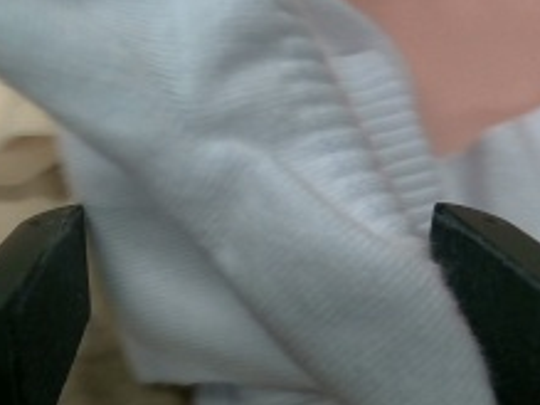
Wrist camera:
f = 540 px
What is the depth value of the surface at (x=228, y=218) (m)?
0.08 metres
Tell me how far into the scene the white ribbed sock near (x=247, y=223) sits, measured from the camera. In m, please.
0.08 metres
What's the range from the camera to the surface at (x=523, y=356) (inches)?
3 inches
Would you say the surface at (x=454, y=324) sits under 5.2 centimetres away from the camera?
no
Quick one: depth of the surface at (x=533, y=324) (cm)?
7 centimetres
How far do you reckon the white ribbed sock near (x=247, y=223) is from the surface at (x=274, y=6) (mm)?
36 millimetres
